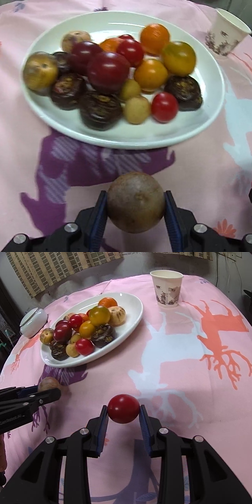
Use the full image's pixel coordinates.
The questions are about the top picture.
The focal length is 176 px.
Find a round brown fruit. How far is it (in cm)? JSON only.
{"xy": [136, 201], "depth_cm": 10.1}
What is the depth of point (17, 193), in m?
0.138
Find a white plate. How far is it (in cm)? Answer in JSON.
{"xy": [209, 105], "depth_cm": 19.0}
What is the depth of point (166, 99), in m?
0.163
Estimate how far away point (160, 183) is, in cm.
16.7
